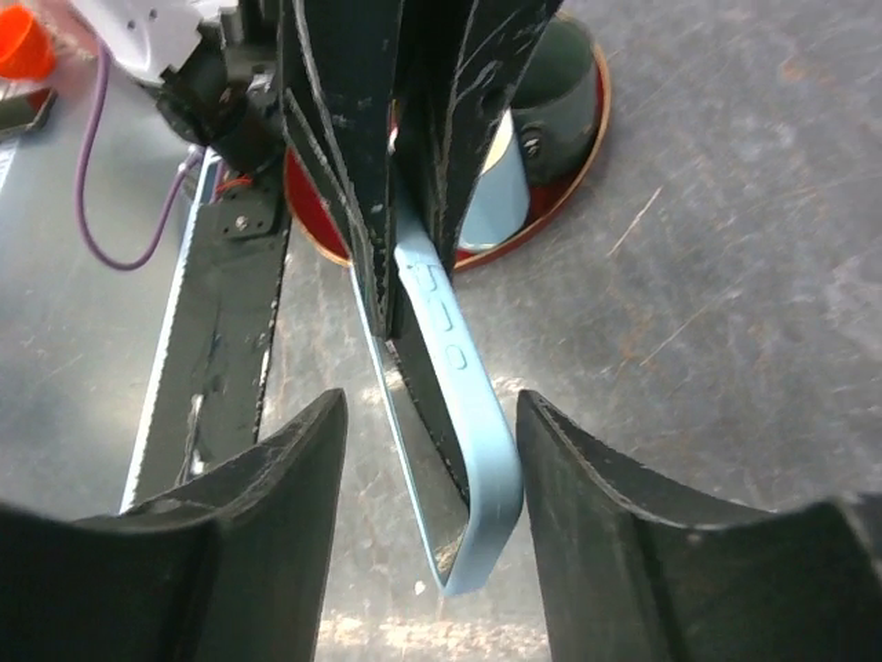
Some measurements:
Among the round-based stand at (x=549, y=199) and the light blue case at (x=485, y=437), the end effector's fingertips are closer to the light blue case.
